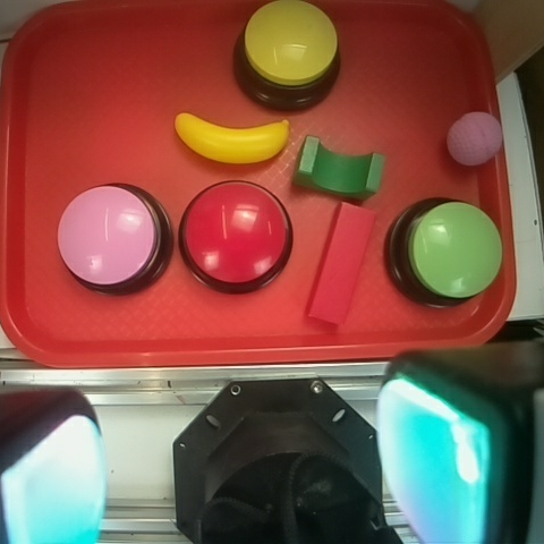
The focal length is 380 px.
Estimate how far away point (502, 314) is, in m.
0.287
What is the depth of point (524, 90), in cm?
31.5
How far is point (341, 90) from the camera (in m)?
0.308
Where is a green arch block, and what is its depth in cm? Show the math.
Location: (340, 168)
Edge pixels: (299, 159), (381, 181)
Span in pixels = √((381 - 299)² + (181 - 159)²) = 85 px
True span ≈ 6.4 cm
Depth = focal length · true span / span in pixels = 380 · 6.4 / 85 = 28.6 cm
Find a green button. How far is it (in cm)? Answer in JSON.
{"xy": [456, 251], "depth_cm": 26.9}
